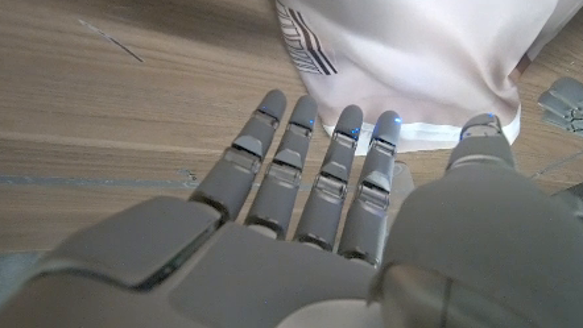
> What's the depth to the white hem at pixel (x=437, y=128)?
It's 24.0 cm away.
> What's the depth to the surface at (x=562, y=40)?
It's 23.0 cm away.
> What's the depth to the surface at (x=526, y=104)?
It's 30.8 cm away.
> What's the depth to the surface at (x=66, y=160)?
It's 31.5 cm away.
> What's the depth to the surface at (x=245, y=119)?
It's 28.7 cm away.
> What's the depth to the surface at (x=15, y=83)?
It's 23.4 cm away.
